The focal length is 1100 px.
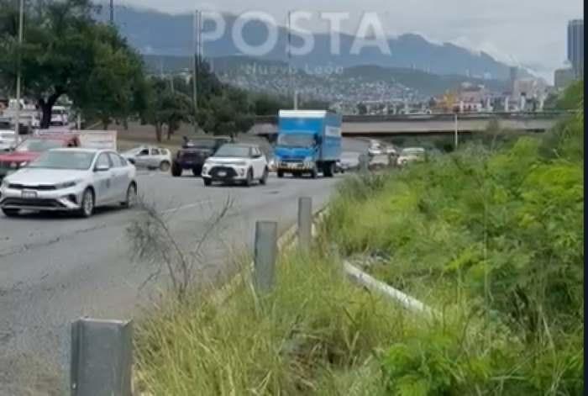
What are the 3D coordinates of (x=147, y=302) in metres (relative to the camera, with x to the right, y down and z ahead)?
(-1.22, 0.87, 9.16)

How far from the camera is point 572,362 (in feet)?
14.3

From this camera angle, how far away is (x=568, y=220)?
17.3 feet

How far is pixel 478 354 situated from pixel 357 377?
70 centimetres

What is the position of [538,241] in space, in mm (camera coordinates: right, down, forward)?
(1142, 204, 5164)

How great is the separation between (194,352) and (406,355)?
1.71 meters

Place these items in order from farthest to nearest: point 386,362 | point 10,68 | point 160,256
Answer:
1. point 10,68
2. point 160,256
3. point 386,362

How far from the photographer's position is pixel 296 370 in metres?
5.90

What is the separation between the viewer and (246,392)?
17.4ft

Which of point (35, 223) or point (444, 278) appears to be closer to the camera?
point (444, 278)

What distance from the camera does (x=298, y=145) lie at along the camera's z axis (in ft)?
168

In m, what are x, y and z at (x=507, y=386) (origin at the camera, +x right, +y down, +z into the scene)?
(0.84, 0.74, 4.36)

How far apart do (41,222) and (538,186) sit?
14757 mm

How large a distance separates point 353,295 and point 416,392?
2.76 metres

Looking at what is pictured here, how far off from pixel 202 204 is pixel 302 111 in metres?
29.9

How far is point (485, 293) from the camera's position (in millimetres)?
5199

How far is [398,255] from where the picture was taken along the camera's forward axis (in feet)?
31.1

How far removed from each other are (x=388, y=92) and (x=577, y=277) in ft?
145

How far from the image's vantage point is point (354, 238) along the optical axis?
13.0 metres

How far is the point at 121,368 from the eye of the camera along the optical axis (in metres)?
3.75

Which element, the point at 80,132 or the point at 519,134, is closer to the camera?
the point at 519,134

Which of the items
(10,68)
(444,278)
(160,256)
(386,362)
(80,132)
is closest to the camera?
(386,362)

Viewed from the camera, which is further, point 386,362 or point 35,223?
point 35,223
